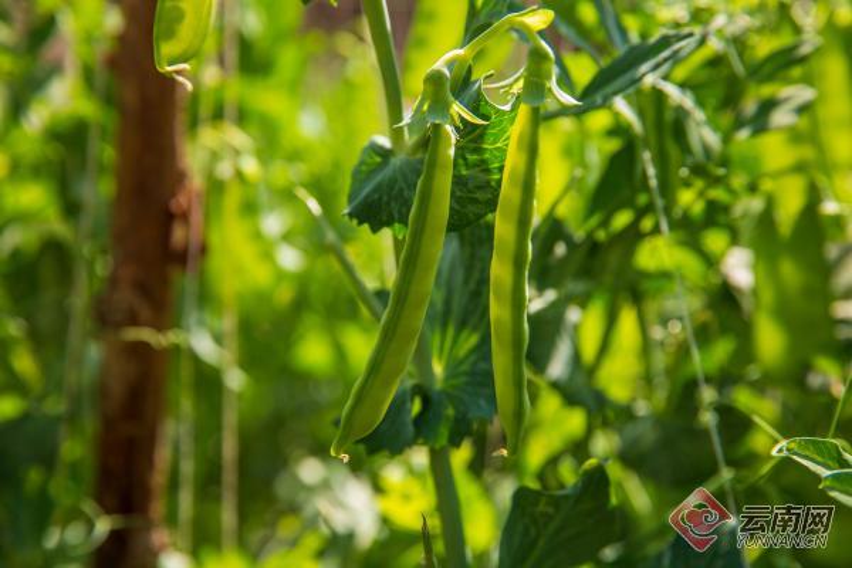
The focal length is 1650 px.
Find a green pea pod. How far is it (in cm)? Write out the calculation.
Pixel: (513, 274)
Endpoints: (507, 450), (521, 104)
Apparent size = √((521 - 507)² + (450 - 104)²) = 346 px
True size ≈ 7.5 cm
Distance = focal length · true size / apparent size = 1650 · 7.5 / 346 = 35.8 cm
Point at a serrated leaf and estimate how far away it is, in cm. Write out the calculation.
Pixel: (449, 355)
Endpoints: (426, 443), (486, 222)
Apparent size = √((486 - 426)² + (443 - 222)²) = 229 px
True size ≈ 6.2 cm
Distance = focal length · true size / apparent size = 1650 · 6.2 / 229 = 44.7 cm
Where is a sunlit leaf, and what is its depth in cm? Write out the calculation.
Pixel: (776, 111)
Endpoints: (734, 134), (815, 91)
Apparent size = √((815 - 734)² + (134 - 91)²) = 92 px
True size ≈ 2.9 cm
Distance = focal length · true size / apparent size = 1650 · 2.9 / 92 = 52.0 cm
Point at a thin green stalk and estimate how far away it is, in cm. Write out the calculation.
Pixel: (689, 332)
Endpoints: (641, 139), (734, 514)
Apparent size = √((734 - 641)² + (514 - 139)²) = 386 px
True size ≈ 11.0 cm
Distance = focal length · true size / apparent size = 1650 · 11.0 / 386 = 47.0 cm
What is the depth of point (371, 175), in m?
0.397
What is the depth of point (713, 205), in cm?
51.8
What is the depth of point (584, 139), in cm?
57.2
